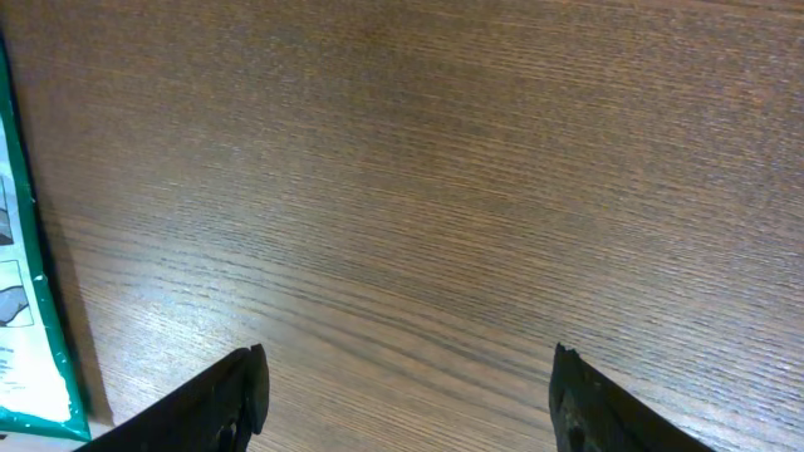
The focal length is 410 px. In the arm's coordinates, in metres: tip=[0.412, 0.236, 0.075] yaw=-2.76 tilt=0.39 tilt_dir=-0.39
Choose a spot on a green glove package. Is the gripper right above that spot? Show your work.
Green glove package: at (40, 401)
Going straight down, the gripper lands at: (453, 278)
Offset right in the image ≈ -0.249 m
Offset up in the image ≈ -0.099 m
Image right, in the arm's axes = (cos(yaw), sin(yaw)) = (cos(-2.76), sin(-2.76)) = (-0.928, -0.372)
Image up, in the arm's axes = (-sin(yaw), cos(yaw)) = (0.372, -0.928)
Move = offset right * image right + offset up * image up = -0.249 * (-0.928, -0.372) + (-0.099) * (0.372, -0.928) = (0.194, 0.184) m
Target = tip + move = (0.412, 0.236) + (0.194, 0.184) = (0.606, 0.420) m
Length of the move = sqrt(0.194^2 + 0.184^2) = 0.267 m
Lined up (within 0.02 m)? 0.267 >= 0.02, so no
